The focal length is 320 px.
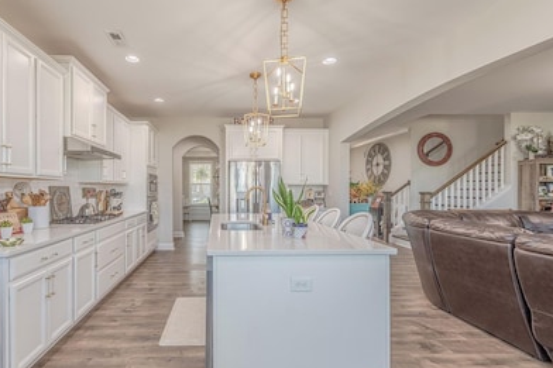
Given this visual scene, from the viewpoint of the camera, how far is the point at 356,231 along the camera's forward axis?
262 cm

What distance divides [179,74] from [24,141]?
2.09 meters

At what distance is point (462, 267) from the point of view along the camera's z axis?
2.86 meters

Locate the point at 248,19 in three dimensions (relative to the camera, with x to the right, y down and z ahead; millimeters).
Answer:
(-266, -1396, 2719)

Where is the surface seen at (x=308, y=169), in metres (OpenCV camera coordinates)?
(0.51, -0.26, 6.17)

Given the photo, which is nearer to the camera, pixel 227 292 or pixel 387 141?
pixel 227 292

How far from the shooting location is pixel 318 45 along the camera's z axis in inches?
132

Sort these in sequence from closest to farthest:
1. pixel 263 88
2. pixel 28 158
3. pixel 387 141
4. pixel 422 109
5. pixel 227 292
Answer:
pixel 227 292 → pixel 28 158 → pixel 263 88 → pixel 422 109 → pixel 387 141

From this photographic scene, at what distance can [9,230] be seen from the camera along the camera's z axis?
1952 mm

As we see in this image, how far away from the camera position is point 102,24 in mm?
2630

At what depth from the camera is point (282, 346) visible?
1.87m

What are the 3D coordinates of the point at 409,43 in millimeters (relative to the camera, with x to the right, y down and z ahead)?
(1268, -1400, 3457)

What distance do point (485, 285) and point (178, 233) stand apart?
620 cm

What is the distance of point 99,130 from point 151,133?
190cm

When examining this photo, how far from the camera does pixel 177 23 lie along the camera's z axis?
2691mm

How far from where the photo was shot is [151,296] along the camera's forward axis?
3.35 metres

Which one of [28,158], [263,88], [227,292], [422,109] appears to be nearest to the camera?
[227,292]

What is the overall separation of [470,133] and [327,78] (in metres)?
4.80

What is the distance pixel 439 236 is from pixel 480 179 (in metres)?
4.36

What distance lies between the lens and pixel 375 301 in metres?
1.96

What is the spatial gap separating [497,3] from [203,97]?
3.51 meters

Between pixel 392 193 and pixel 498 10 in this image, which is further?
pixel 392 193

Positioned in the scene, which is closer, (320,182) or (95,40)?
(95,40)
